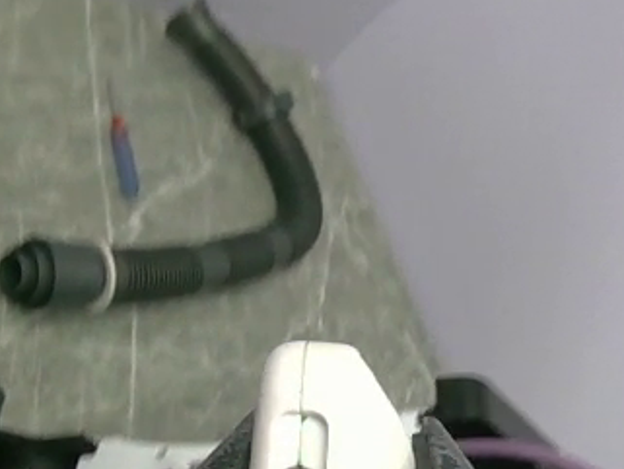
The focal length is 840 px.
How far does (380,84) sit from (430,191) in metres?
0.163

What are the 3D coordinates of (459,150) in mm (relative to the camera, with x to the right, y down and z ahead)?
(180, -99, 1019)

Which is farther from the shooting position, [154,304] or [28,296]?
[154,304]

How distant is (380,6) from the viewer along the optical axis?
3.587 feet

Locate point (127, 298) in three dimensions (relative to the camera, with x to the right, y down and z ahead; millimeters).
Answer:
(-143, 52, 670)

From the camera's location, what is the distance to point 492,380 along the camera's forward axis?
3.181ft

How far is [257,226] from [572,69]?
38.9 cm

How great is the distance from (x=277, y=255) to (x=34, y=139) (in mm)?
235

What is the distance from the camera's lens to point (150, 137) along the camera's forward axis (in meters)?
0.839

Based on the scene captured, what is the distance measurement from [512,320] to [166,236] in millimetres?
415

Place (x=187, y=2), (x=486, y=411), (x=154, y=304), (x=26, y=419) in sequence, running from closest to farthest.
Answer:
(x=486, y=411) → (x=26, y=419) → (x=154, y=304) → (x=187, y=2)

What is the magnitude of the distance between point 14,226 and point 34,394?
140 millimetres

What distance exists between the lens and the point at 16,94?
29.58 inches

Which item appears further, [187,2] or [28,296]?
[187,2]

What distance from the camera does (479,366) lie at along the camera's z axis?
984 mm

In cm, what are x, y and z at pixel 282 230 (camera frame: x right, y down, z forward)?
(-2.7, -0.2, 83.5)

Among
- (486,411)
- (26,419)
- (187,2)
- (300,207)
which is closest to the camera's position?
(486,411)

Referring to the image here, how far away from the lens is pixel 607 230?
2.917ft

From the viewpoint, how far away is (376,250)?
39.94 inches

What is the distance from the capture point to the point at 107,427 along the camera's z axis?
0.625 meters

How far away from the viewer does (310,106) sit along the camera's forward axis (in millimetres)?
1092

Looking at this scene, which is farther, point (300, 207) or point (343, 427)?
point (300, 207)

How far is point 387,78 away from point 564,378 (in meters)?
0.443
